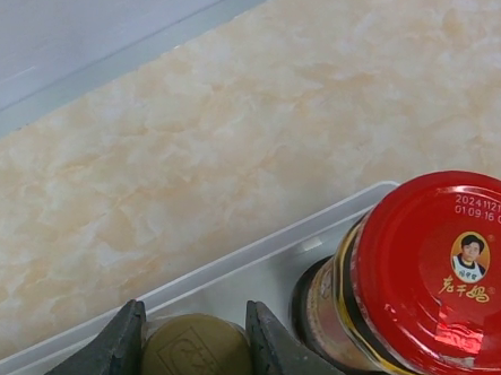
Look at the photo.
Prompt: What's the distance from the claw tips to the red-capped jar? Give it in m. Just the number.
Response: 0.070

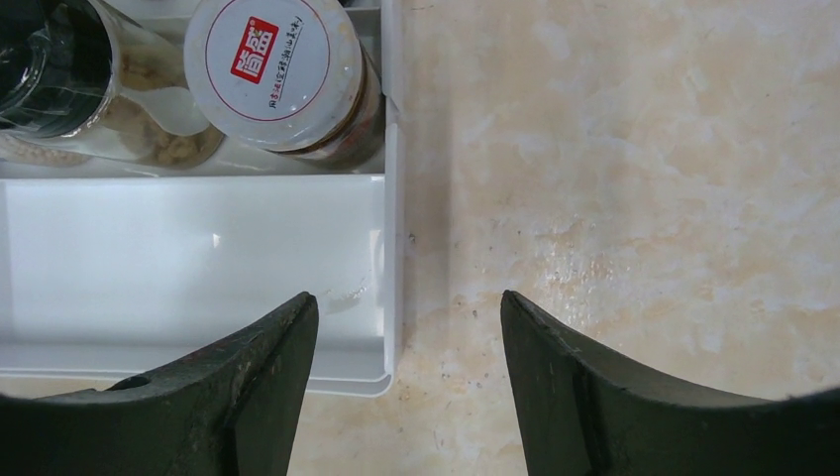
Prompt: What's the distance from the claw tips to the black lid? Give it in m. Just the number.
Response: 0.147

